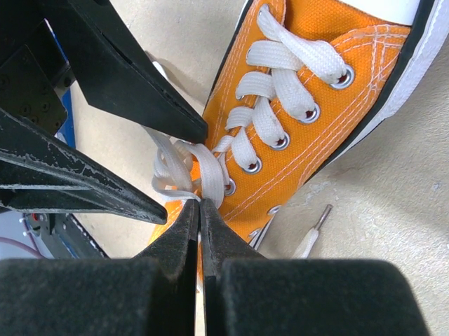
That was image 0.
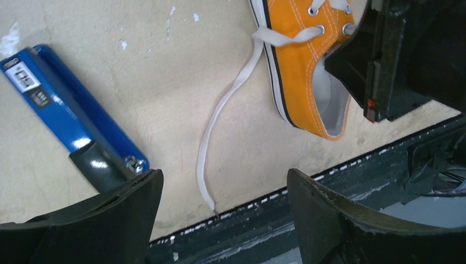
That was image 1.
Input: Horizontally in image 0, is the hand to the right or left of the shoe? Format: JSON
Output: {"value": "left"}
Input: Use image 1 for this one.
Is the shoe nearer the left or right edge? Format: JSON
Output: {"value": "right"}
